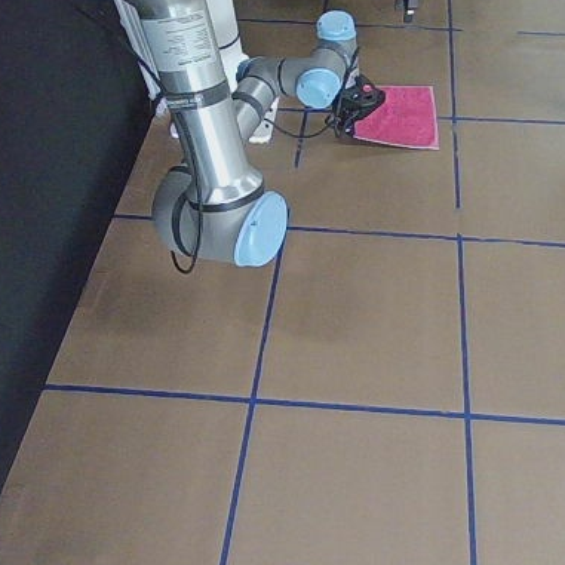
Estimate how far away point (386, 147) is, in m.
1.400
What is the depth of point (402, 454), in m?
0.965
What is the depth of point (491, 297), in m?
1.149
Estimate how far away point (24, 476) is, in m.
0.946
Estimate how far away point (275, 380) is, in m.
1.040
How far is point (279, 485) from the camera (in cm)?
93.7
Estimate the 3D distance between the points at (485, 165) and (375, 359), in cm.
58.9
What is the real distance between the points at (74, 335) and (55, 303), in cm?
19.1
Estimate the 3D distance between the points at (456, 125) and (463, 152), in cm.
9.6
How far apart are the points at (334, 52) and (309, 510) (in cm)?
83.4
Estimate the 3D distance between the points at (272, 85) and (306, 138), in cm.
33.1
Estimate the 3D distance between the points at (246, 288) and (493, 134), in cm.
75.7
